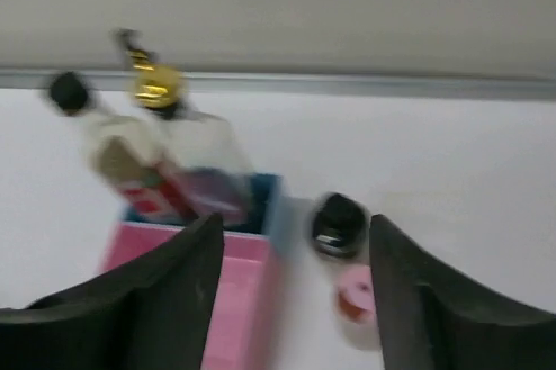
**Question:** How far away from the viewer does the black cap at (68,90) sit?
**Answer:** It's 328mm away.

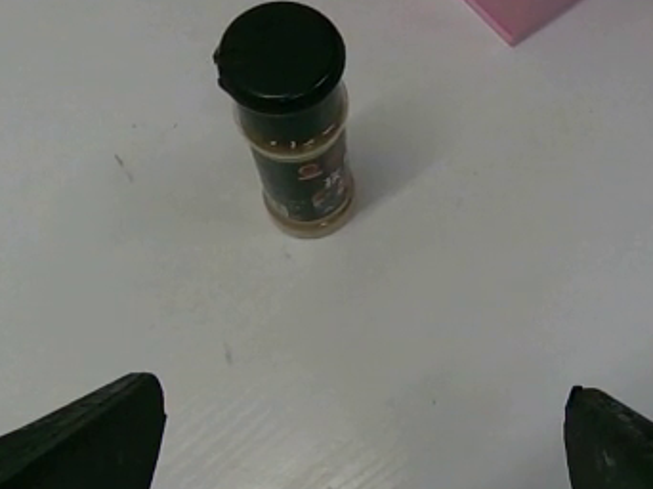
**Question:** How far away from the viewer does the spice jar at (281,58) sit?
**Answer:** It's 233mm away.

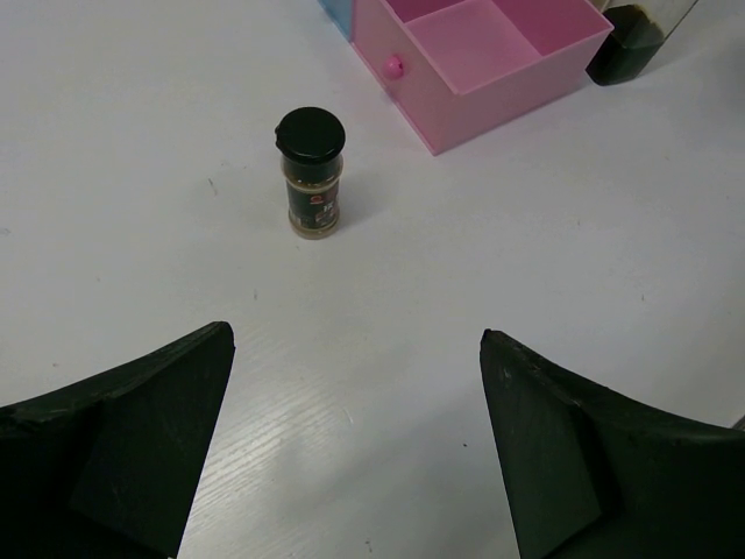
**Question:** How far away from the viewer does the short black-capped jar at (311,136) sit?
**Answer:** It's 268mm away.

